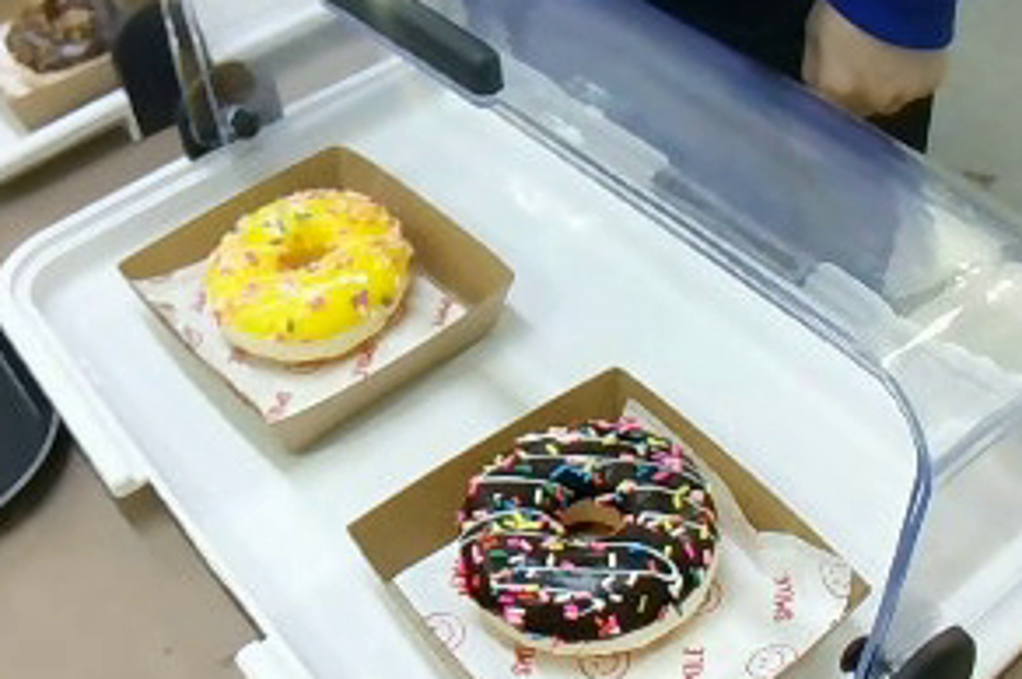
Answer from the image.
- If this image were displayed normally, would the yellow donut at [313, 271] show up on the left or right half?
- Left.
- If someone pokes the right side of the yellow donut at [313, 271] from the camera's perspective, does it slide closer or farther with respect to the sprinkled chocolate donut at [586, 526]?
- Farther.
